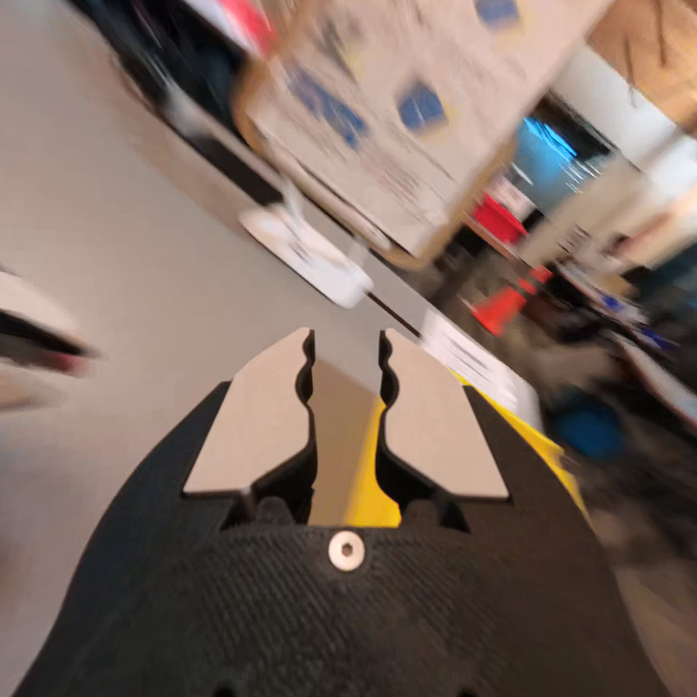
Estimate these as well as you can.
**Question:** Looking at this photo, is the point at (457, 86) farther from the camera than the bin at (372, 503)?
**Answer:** Yep

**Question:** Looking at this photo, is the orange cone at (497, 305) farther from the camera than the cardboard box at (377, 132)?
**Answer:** Yep

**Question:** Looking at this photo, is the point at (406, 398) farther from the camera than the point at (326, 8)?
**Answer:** Nope

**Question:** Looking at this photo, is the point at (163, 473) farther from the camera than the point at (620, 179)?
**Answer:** Nope

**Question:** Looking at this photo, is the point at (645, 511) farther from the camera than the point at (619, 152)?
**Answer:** Nope

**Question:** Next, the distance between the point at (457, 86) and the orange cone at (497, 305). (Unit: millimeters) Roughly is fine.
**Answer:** 2804 mm

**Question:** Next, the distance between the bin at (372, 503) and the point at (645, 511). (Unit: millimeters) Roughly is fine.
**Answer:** 3139 mm

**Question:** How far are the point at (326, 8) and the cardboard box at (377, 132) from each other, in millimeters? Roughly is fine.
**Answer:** 156 mm

